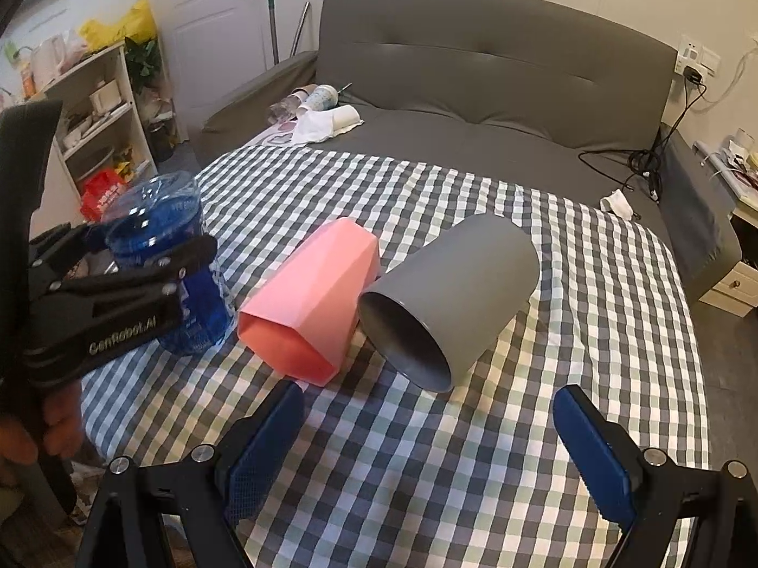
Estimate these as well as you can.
Is pulling the pink faceted cup seen at 311,297 to the right in the photo a way to move it away from the grey cup seen at 452,297?

no

To line the pink faceted cup seen at 311,297 up vertically with the grey cup seen at 452,297 in the picture, must the pink faceted cup seen at 311,297 slide to the left?

no

